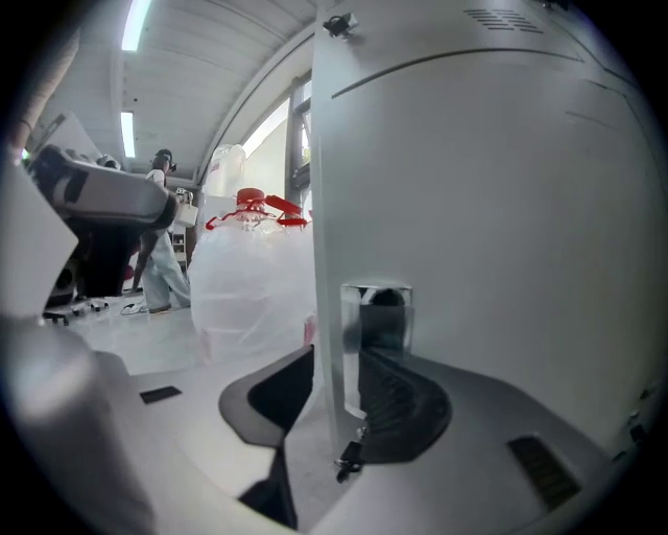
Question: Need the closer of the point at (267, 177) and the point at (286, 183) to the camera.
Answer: point at (286, 183)

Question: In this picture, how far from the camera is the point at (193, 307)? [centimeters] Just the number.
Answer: 22.0

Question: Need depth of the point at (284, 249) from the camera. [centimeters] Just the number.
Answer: 27.7

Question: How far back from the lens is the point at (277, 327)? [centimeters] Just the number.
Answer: 24.4

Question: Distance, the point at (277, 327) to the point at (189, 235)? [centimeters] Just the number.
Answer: 415.3

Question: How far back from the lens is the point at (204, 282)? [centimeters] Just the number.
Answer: 21.5

